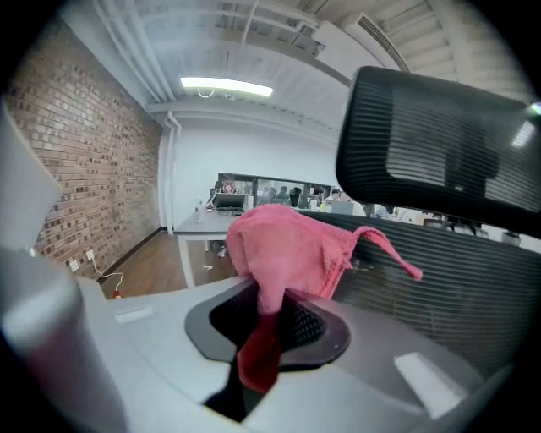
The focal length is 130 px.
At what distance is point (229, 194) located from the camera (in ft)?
4.723

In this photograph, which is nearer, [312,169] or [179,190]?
[179,190]

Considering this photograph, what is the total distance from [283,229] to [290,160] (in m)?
3.176

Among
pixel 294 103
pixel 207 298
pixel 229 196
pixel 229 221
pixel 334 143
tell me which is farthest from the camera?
pixel 334 143

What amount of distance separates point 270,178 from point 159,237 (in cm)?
270.3

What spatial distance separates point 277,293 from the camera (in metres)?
0.082

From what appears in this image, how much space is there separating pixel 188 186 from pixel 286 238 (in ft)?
9.532

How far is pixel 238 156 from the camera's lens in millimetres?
2576

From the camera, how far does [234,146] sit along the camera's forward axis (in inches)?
98.22

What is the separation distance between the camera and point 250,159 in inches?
104.98

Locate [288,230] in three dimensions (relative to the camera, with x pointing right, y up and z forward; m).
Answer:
(0.013, -0.012, 0.091)

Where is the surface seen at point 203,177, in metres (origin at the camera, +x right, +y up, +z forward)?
(-1.413, 0.761, 2.426)

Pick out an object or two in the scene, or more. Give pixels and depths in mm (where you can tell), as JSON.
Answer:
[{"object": "headrest", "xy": [439, 144]}, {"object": "pink cloth", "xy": [287, 241], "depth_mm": 91}]

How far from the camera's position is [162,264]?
4.363 feet

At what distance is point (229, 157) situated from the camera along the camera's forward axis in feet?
8.256

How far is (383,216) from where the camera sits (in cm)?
200.8

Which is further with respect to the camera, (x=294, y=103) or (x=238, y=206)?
(x=294, y=103)

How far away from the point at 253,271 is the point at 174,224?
3109 mm
